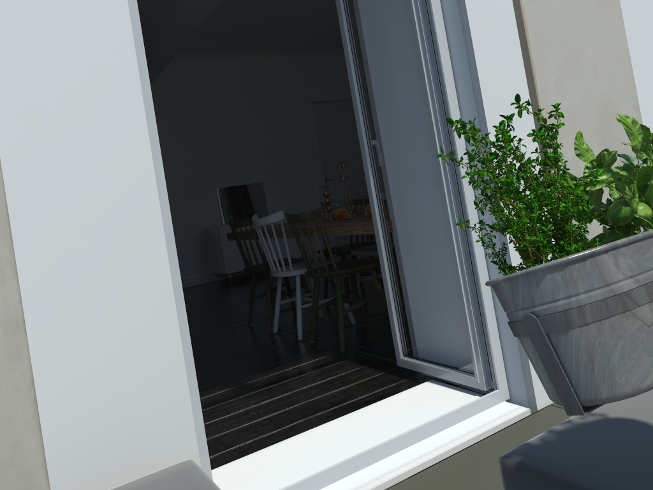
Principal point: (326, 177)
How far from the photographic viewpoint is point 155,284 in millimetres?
1399

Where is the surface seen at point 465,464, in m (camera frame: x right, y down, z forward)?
(0.43, 0.88, 1.73)

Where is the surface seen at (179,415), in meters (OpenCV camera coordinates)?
(-0.36, 0.59, 1.39)

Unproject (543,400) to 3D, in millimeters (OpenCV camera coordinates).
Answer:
(787, 805, 2035)

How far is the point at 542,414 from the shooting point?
77.9 inches

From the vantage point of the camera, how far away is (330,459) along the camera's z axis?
1.87 m

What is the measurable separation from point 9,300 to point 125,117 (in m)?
0.50

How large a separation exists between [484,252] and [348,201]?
1848mm

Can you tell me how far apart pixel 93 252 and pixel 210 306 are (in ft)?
14.3

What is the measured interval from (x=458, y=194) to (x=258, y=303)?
347 centimetres

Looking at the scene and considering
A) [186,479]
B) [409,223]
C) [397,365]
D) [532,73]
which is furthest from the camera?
[409,223]

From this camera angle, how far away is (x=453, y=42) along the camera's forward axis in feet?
7.01

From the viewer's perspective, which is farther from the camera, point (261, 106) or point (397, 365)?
point (261, 106)

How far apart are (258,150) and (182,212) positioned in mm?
1424

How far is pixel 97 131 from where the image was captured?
53.9 inches

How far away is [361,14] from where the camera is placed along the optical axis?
52.2ft

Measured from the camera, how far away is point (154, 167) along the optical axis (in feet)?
5.08

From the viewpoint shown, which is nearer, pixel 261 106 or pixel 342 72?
pixel 261 106

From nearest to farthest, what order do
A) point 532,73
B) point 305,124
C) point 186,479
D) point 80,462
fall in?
point 186,479 → point 80,462 → point 532,73 → point 305,124

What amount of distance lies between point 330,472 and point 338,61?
782 cm

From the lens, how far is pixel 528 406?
205cm

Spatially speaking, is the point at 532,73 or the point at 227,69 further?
the point at 227,69

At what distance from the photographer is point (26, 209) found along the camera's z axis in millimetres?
1276
